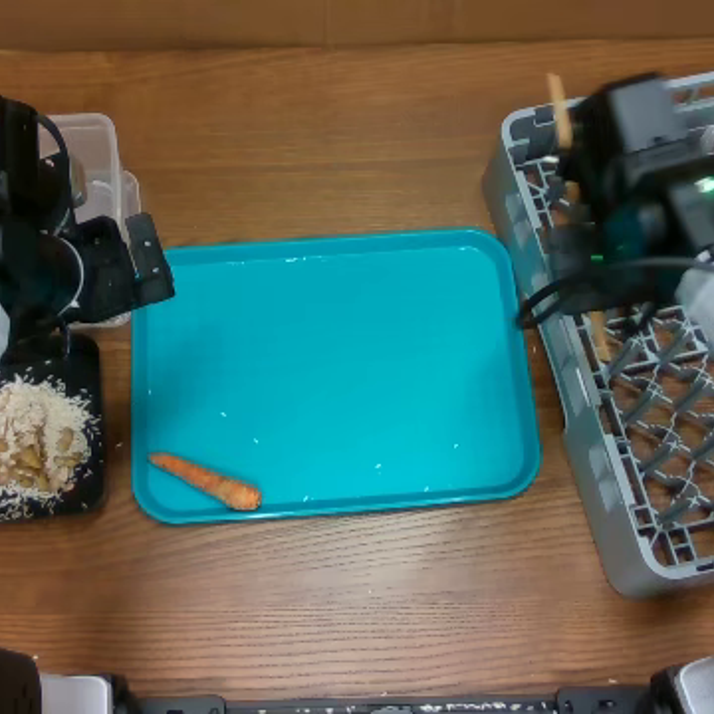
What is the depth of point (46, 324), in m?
0.654
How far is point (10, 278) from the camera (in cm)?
50.7
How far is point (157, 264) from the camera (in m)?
0.661
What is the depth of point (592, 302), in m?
0.675
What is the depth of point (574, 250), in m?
0.678
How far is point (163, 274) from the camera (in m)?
0.659
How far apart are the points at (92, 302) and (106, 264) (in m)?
0.029
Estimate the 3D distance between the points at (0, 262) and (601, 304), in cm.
42.2
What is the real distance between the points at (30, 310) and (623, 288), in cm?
40.9
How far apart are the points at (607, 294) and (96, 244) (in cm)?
37.6
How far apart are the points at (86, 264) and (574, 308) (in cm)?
35.6
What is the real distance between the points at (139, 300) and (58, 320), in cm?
6.0
